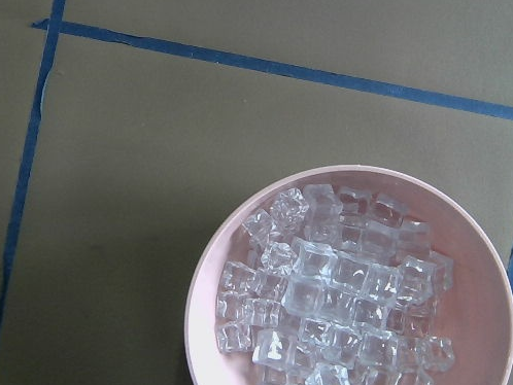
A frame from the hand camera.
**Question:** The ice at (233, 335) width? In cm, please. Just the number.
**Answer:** 2.3

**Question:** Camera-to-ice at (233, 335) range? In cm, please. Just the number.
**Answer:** 34.0

